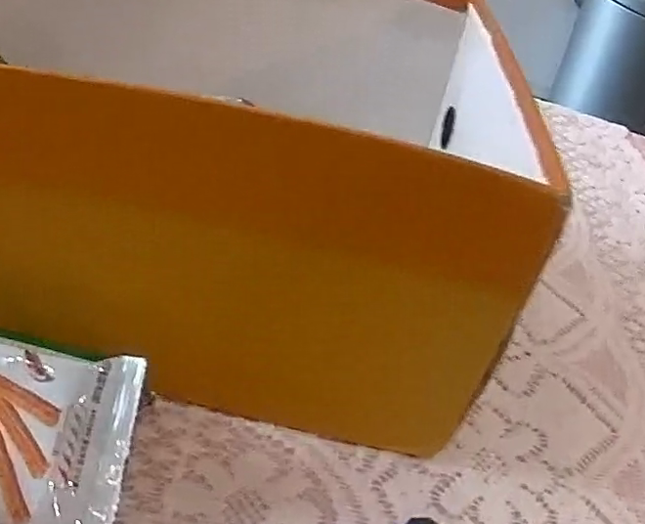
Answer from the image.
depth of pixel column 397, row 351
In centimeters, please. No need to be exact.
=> around 23 cm
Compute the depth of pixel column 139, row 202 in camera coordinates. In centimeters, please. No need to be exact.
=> around 20 cm
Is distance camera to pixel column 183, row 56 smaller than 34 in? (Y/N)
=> Y
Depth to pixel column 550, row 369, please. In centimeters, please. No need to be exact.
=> around 32 cm
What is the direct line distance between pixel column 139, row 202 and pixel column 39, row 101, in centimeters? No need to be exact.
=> around 4 cm
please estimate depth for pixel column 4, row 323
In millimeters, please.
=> around 236 mm
